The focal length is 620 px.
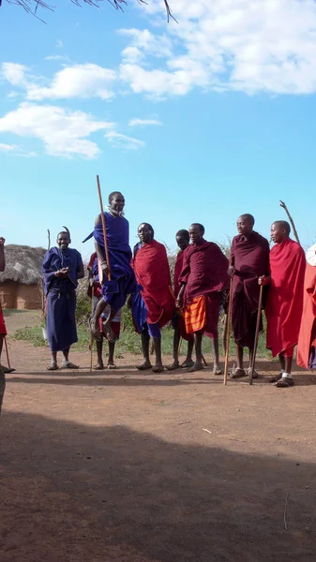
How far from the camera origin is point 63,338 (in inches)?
373

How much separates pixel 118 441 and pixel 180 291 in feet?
14.0

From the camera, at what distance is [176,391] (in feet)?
24.3

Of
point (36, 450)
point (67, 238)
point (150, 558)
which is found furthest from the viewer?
point (67, 238)

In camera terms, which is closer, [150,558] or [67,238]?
[150,558]

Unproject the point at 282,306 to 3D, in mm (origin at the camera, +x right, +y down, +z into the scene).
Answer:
(1601, 331, 7949)

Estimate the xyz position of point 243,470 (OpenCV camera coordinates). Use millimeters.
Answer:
(603, 1342, 4375)

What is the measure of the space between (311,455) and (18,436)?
7.83 feet

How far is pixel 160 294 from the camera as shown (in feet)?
30.0

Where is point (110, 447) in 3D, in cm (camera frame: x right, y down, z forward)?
(-38, 132, 490)

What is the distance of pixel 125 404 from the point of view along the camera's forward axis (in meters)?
6.64

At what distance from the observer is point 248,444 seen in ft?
16.6

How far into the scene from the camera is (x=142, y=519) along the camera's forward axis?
341 cm

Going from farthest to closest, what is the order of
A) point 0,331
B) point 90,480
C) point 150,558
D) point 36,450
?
point 0,331 > point 36,450 > point 90,480 > point 150,558

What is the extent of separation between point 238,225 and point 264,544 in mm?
5409

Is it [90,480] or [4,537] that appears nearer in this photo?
[4,537]

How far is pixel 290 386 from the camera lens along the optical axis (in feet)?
25.7

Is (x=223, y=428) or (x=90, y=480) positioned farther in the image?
(x=223, y=428)

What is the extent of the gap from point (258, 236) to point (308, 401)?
2.38m

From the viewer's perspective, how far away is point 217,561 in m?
2.96

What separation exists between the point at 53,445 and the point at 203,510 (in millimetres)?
1737

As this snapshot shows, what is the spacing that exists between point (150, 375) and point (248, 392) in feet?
6.08

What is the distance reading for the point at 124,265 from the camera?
9.11m
